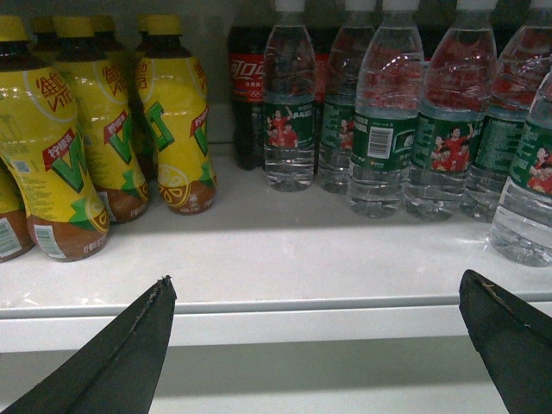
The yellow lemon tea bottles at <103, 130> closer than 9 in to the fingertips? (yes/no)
no

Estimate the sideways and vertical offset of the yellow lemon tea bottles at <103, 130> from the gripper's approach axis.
left: 7.0 in, then down: 1.0 in

